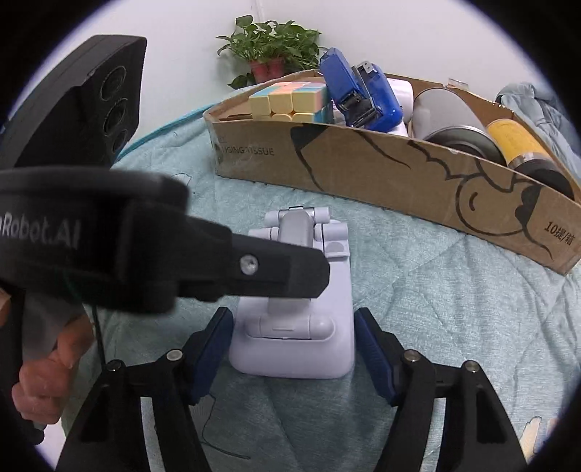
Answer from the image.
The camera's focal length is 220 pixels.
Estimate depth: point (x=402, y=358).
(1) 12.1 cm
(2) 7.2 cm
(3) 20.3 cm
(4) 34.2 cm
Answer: 2
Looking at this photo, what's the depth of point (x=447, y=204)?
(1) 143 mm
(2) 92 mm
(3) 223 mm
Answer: 1
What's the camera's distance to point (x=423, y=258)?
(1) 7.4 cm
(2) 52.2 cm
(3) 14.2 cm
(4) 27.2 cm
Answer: 3
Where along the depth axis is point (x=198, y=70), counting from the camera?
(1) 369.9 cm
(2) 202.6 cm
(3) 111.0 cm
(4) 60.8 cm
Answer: 4
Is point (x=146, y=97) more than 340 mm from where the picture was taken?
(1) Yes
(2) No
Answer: 1
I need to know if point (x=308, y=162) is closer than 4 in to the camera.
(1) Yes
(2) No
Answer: 2
